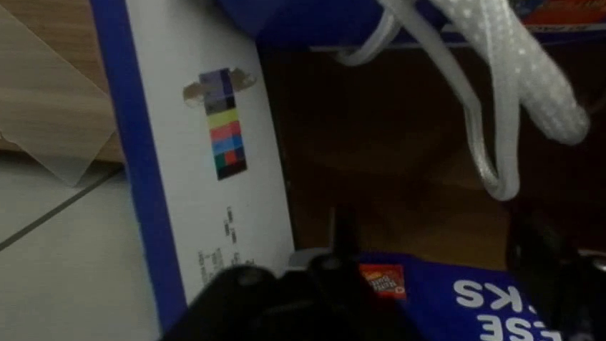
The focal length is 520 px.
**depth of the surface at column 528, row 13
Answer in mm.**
178 mm

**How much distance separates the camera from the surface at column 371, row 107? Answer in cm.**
39.1 cm

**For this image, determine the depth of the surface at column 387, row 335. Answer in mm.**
91 mm

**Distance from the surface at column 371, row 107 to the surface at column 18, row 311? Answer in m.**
0.258 m

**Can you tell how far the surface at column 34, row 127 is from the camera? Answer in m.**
0.458 m

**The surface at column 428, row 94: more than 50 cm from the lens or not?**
nope

